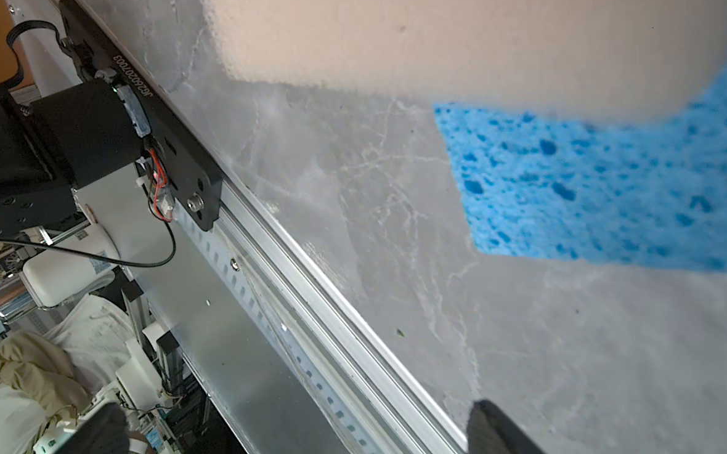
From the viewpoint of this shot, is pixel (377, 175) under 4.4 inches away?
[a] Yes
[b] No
[b] No
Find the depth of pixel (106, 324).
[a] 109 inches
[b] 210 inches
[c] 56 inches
[c] 56 inches
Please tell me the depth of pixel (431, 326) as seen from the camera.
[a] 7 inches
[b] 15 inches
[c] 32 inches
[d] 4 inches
[a] 7 inches
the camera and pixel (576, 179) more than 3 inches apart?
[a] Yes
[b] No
[a] Yes
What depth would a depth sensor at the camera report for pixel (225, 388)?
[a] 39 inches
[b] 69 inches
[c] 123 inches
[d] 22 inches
[d] 22 inches
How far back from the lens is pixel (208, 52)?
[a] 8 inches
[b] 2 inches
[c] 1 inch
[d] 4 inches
[a] 8 inches
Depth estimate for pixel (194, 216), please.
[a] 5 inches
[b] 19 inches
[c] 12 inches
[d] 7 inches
[c] 12 inches
